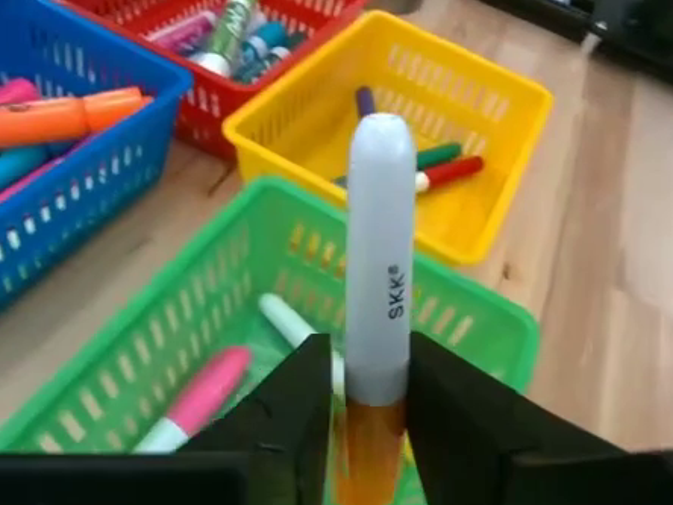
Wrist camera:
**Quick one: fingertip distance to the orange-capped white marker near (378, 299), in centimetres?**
Distance is 2.9 centimetres.

